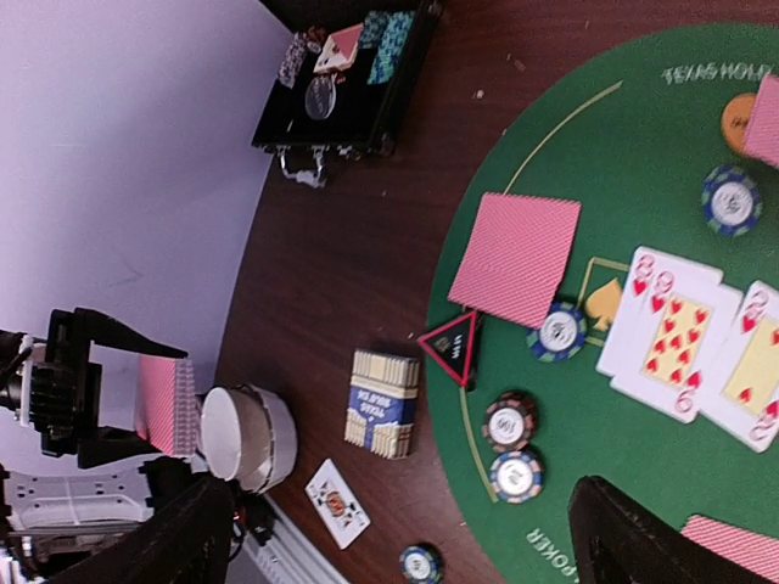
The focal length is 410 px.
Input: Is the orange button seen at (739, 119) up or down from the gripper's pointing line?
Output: up
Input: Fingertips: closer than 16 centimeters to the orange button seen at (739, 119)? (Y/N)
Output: N
